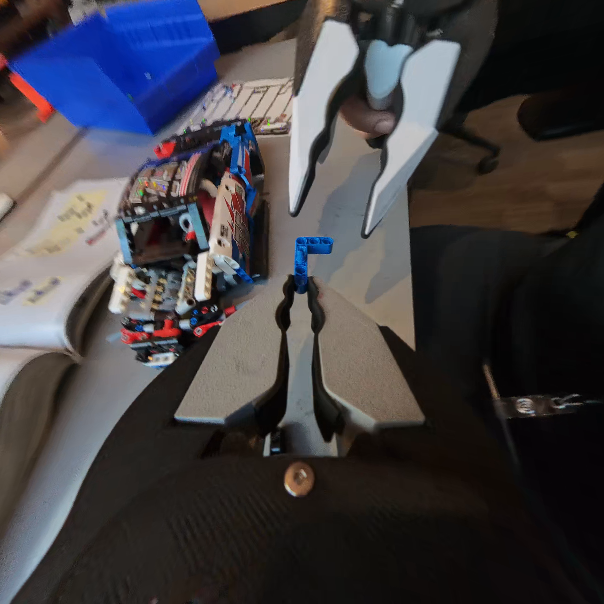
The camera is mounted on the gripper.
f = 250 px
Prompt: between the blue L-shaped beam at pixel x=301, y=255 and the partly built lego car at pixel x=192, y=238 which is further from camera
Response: partly built lego car

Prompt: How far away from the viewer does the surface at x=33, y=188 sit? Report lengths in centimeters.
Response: 42.7

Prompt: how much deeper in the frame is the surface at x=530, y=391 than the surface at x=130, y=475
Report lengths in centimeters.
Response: 12.7

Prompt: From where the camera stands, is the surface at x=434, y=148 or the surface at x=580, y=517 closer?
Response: surface at x=580, y=517

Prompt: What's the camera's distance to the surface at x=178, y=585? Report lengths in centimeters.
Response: 3.8

